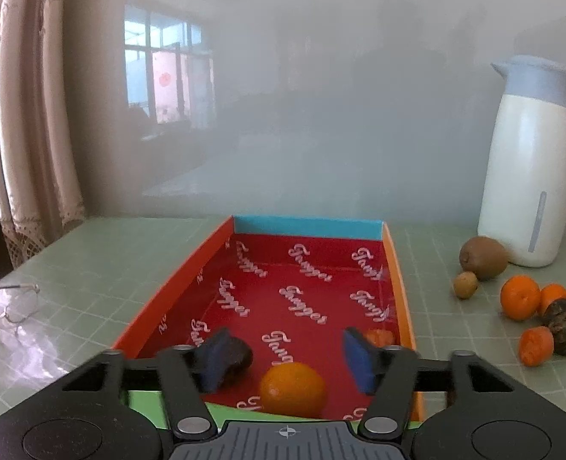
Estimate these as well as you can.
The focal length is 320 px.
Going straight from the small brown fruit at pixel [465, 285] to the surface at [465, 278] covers 0.7 cm.
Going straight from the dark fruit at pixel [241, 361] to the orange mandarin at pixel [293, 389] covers 4.3 cm.
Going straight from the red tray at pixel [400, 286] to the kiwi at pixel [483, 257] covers 15.4 cm.
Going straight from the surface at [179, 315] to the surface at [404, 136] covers 37.7 cm.
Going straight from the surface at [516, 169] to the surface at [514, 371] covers 23.4 cm.
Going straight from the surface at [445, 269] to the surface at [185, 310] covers 27.8 cm.
